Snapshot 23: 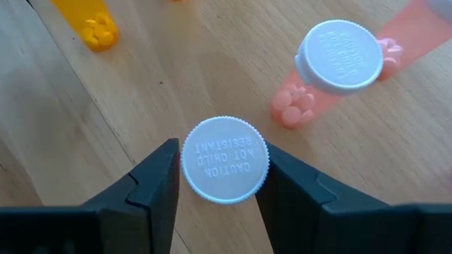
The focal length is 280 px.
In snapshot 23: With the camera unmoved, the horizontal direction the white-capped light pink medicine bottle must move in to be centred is left.
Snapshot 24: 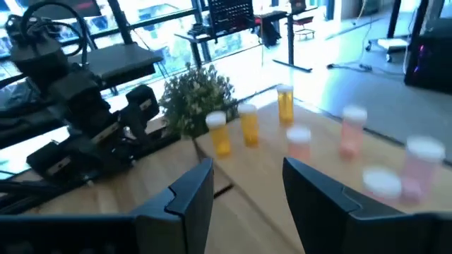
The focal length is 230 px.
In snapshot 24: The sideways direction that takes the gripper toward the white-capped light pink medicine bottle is right.
